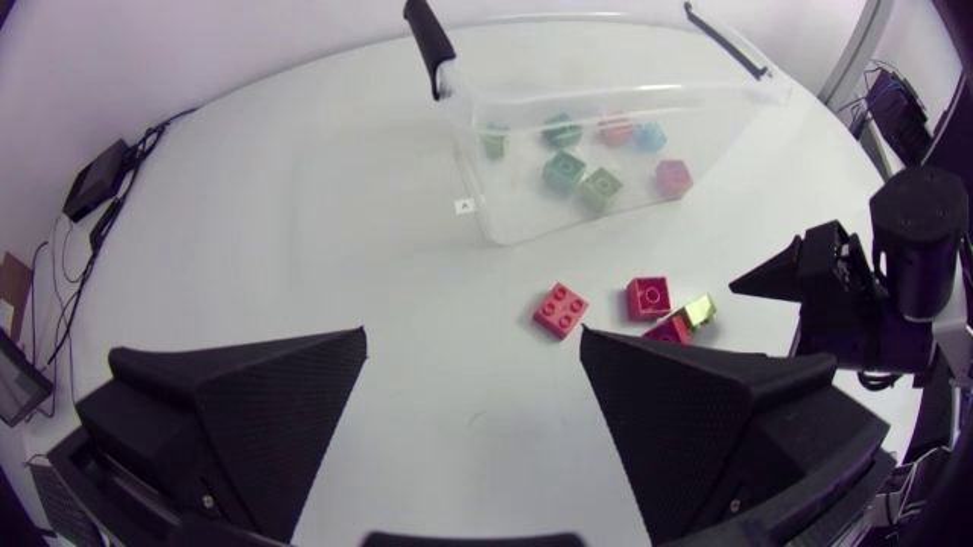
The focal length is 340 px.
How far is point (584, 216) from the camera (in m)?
0.296
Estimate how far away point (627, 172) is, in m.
0.237
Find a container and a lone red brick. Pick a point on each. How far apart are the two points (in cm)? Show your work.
Container: pixel (502, 213), depth ≈ 25.0 cm
Lone red brick: pixel (561, 309), depth ≈ 25.6 cm
Gap in the image plane ≈ 8.6 cm
Depth gap = 25.6 - 25.0 = 0.6 cm
Straight-line distance = sqrt(gap in the image plane^2 + depth gap^2) = sqrt(8.6^2 + 0.6^2) = 8.6 cm
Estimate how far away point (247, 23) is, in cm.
38.5
